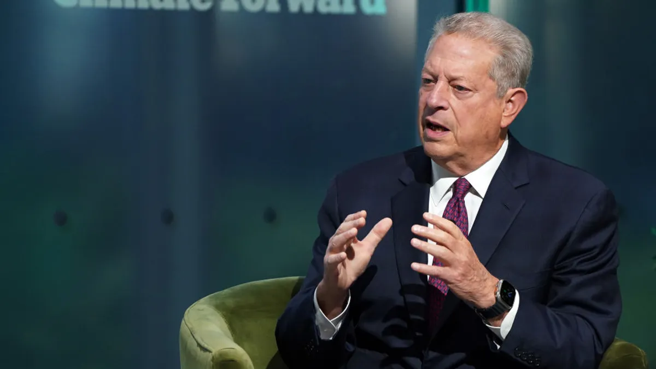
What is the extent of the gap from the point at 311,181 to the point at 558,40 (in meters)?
1.11

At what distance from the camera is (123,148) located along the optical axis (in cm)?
652

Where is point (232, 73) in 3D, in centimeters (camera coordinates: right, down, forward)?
(-37, -43, 652)

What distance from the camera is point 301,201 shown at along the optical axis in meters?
6.75

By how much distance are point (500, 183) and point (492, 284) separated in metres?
0.56

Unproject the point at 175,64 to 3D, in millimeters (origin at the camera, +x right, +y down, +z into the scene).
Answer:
(-584, -462, 6488)

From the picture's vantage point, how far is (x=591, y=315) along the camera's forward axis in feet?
13.8

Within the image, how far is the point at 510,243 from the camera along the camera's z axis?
434cm

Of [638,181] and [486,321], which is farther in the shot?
[638,181]

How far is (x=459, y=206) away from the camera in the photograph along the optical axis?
446 centimetres

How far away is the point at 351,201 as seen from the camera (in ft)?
15.5

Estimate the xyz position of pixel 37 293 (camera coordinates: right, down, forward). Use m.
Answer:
(-1.14, 0.43, 6.63)

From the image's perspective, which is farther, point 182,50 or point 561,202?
point 182,50

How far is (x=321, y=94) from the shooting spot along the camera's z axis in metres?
6.61

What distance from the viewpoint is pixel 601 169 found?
6.60 meters

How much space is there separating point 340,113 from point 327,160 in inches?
7.6

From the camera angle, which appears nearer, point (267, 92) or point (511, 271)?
point (511, 271)

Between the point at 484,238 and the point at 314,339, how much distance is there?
0.51 m

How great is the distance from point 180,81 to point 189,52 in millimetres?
119

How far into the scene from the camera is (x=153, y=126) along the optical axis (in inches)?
256

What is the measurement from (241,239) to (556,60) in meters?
1.42
